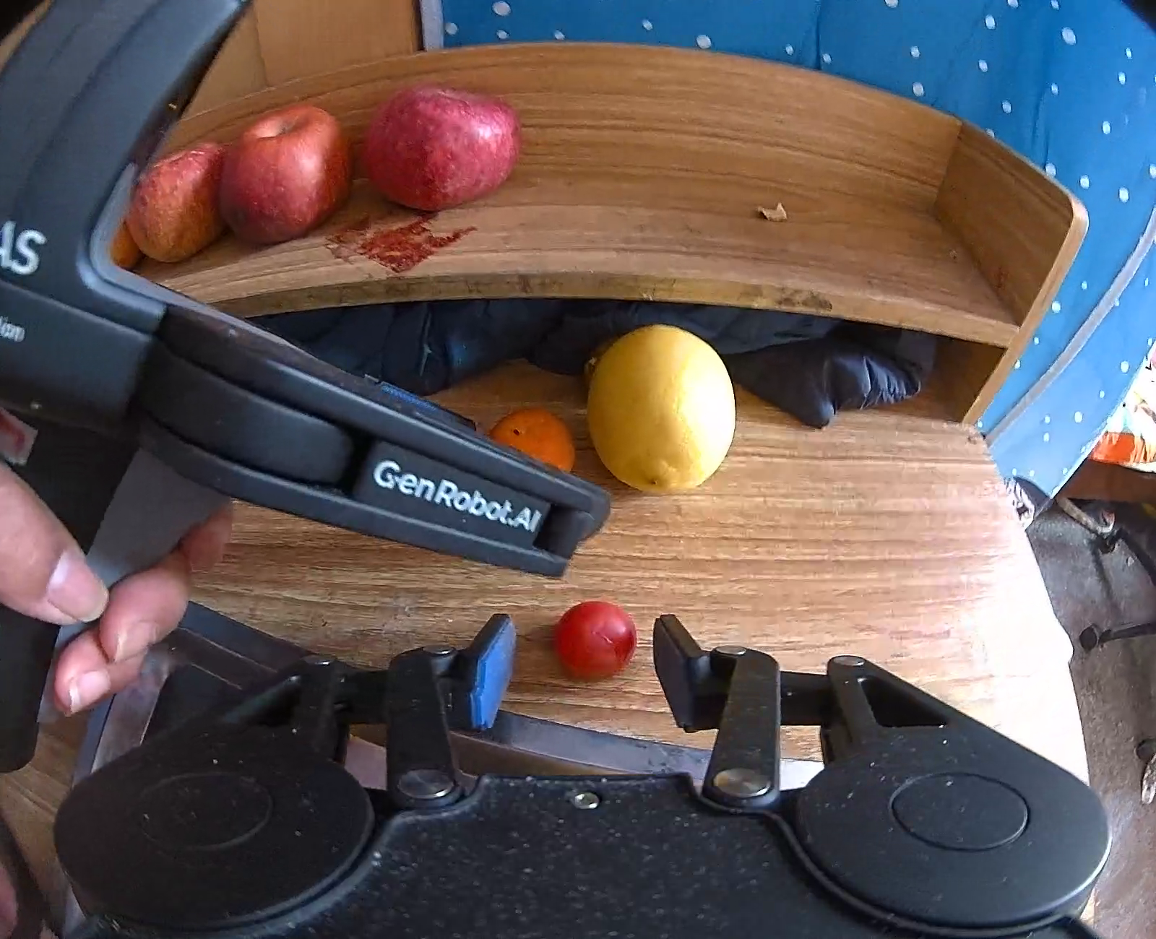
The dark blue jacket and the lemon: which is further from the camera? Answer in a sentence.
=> The dark blue jacket is deeper.
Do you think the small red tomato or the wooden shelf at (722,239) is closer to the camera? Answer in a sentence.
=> The small red tomato is the nearer one.
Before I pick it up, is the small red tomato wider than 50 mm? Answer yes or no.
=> no
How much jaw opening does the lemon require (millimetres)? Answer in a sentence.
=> I'd estimate 53 mm.
